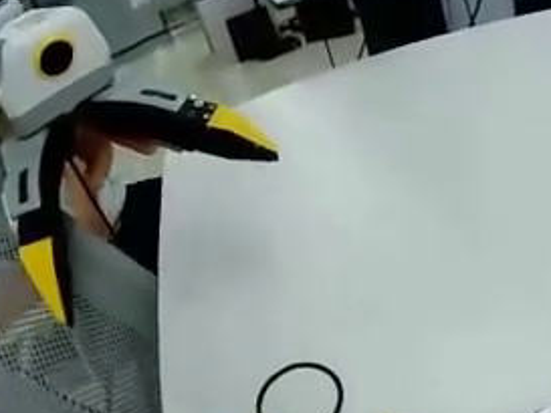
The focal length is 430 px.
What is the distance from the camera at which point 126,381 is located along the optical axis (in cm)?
24.0

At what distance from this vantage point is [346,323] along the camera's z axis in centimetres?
21.8

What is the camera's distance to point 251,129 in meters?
0.26

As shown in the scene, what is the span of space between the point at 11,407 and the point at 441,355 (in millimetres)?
211

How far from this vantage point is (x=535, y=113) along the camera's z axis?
0.32 metres

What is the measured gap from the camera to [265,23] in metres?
3.65

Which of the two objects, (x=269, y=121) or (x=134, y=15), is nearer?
(x=269, y=121)

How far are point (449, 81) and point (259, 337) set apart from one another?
1.121 feet

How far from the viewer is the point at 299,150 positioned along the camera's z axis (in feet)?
1.30

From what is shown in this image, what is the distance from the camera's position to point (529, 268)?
0.652ft

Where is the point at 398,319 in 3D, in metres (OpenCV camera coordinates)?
(0.063, 0.058, 0.208)

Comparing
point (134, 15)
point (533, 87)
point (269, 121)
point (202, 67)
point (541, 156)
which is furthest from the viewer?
point (134, 15)

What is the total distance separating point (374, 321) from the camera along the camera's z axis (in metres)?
0.21

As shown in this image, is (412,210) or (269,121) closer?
(412,210)

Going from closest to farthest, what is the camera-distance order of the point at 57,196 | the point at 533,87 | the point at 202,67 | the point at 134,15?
the point at 57,196, the point at 533,87, the point at 202,67, the point at 134,15

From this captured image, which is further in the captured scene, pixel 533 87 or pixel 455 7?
pixel 455 7

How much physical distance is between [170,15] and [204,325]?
17.525 ft

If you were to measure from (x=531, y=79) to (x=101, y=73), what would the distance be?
39.6cm

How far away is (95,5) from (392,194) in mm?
5565

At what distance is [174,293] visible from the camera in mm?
289

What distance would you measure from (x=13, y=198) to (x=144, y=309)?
0.417 ft

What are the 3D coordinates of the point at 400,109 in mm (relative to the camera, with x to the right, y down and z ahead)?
(121, -96, 398)

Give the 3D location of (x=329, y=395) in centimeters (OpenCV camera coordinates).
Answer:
(2.4, 8.9, 18.6)
